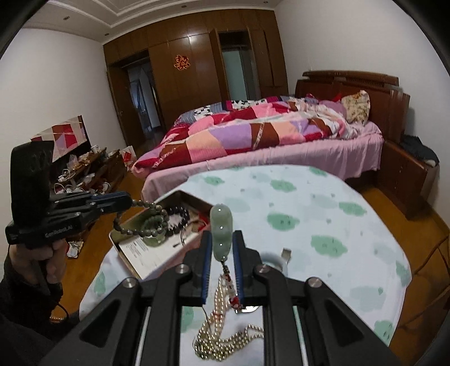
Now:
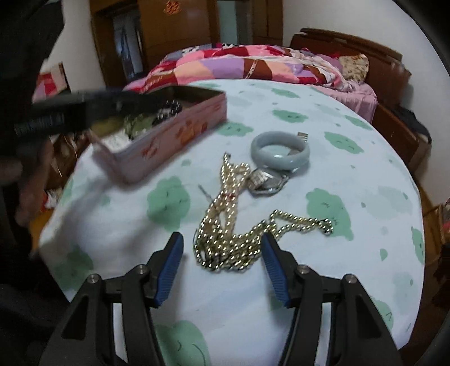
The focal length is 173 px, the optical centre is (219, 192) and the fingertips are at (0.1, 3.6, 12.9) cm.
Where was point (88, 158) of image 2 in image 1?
[114, 258]
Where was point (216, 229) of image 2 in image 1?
[207, 336]
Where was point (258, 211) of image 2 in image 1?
[238, 324]
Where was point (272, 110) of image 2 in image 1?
[267, 214]
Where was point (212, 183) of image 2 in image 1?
[208, 302]
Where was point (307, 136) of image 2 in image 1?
[290, 253]
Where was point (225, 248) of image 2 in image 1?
[211, 348]
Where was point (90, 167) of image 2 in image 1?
[117, 269]
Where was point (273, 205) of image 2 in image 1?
[249, 320]
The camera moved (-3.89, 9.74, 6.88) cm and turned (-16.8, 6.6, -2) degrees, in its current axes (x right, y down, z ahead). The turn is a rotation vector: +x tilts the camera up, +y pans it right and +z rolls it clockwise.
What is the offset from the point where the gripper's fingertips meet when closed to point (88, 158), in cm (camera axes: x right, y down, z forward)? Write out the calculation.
Match in image 1: (114, 258)
Lens distortion: too large to triangulate
Depth ≈ 21.8 cm
Right of the camera ≈ -21.4 cm
Down from the camera ≈ -5.6 cm
From the fingertips = (right, down, depth) - fingertips = (-21.4, -5.6, 21.8) - (0.1, 3.6, 12.9) = (-21.5, -9.2, 8.9) cm
Between the fingers? no
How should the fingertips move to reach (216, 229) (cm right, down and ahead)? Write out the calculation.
Match in image 1: (207, 336)
Lens distortion: too large to triangulate
Depth ≈ 13.8 cm
Right of the camera = (x - centre x) * depth / focal length = (216 - 219) * 13.8 / 173 = -0.2 cm
Down from the camera = (y - centre y) * depth / focal length = (229 - 192) * 13.8 / 173 = 3.0 cm
From the fingertips = (right, down, depth) - fingertips = (-0.2, 3.0, 13.8) - (0.1, 3.6, 12.9) = (-0.3, -0.6, 0.9) cm
Between the fingers? maybe
